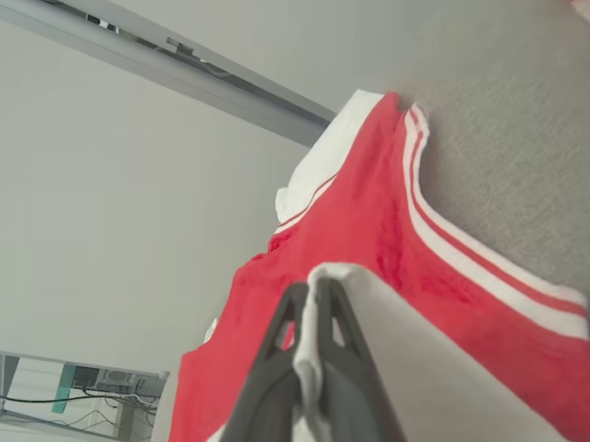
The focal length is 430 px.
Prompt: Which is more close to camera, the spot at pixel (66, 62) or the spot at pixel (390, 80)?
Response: spot at pixel (390, 80)

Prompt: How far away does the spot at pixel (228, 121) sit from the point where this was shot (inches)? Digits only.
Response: 24.8

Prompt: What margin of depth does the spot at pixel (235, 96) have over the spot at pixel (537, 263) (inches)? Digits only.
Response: 17.9

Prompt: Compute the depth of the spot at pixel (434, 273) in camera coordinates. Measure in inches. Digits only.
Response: 7.1

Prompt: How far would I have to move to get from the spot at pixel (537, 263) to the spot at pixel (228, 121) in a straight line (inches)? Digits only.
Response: 21.3

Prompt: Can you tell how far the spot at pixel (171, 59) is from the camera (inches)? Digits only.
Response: 21.7

